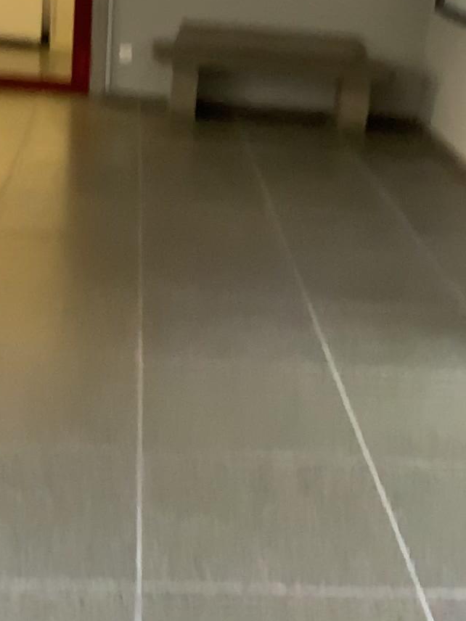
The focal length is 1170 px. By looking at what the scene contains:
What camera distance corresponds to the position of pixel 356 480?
328 cm

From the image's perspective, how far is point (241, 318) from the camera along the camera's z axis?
171 inches

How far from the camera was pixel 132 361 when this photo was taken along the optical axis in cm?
390

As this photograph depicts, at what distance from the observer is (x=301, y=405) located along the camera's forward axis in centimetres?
370

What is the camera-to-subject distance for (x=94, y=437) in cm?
339

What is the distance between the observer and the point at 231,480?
3221mm

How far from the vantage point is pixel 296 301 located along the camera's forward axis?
4537mm
